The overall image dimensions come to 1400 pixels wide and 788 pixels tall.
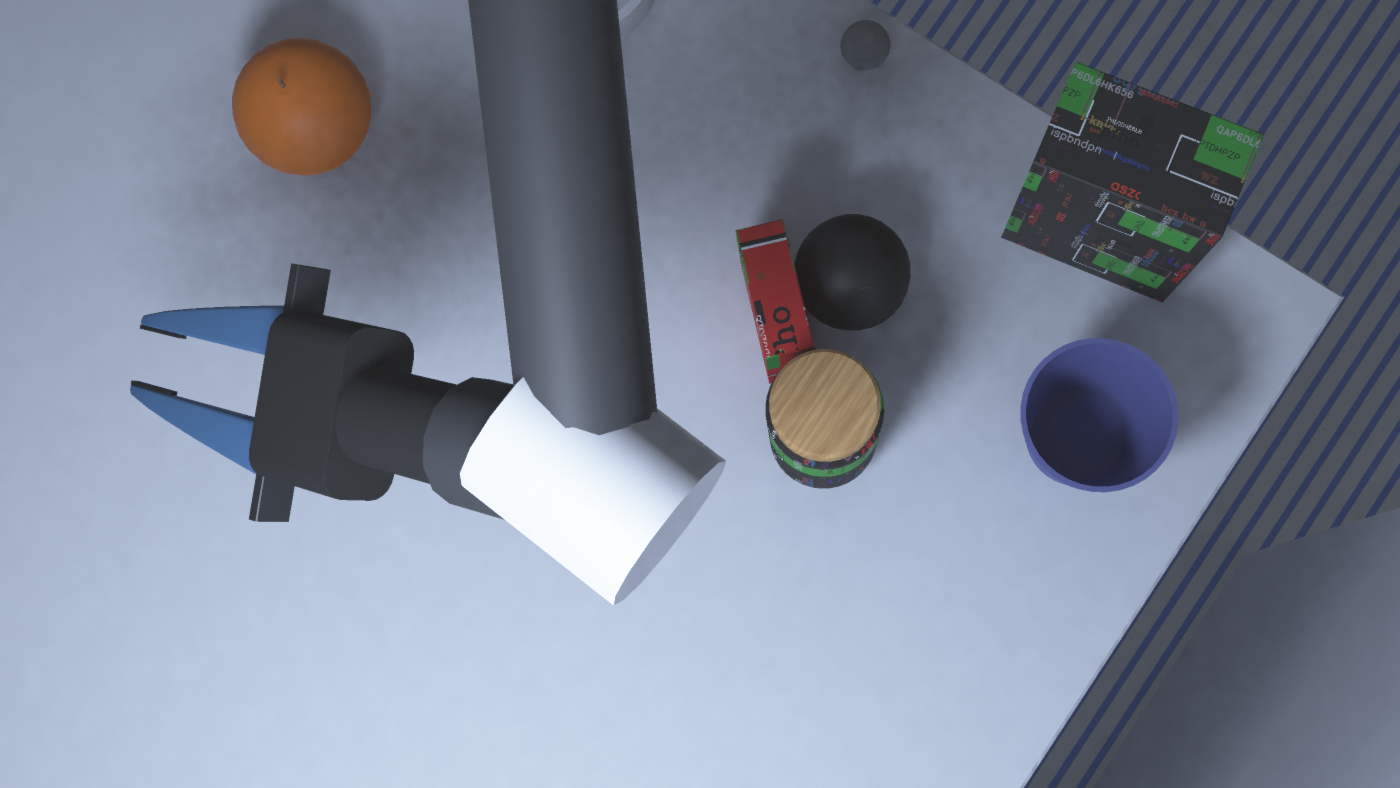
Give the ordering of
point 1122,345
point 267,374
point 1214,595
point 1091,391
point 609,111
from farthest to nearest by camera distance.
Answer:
point 1214,595 > point 1091,391 > point 1122,345 > point 267,374 > point 609,111

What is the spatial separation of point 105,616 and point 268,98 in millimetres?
318

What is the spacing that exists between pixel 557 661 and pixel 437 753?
0.086 m

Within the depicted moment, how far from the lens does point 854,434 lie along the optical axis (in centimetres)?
88.9

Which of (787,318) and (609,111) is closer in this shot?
(609,111)

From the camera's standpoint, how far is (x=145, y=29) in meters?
1.082

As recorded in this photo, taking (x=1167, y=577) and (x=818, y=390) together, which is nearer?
(x=818, y=390)

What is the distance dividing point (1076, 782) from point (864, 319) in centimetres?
97.6

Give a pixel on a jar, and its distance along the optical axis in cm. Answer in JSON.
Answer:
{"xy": [824, 418], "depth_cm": 89.1}

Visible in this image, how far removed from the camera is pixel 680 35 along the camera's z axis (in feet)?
3.474

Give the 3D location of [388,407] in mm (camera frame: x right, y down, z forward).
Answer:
(-133, 6, 740)

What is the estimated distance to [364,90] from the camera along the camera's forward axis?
1019 millimetres

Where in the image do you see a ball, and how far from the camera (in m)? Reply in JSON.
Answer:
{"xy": [865, 45], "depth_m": 1.020}

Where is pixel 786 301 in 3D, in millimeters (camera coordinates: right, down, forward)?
(47, -50, 945)

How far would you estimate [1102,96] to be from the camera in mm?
880

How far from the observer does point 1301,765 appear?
1157mm

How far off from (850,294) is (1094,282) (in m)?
0.157

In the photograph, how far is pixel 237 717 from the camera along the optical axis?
100.7 centimetres

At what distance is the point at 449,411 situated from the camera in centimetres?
71.2
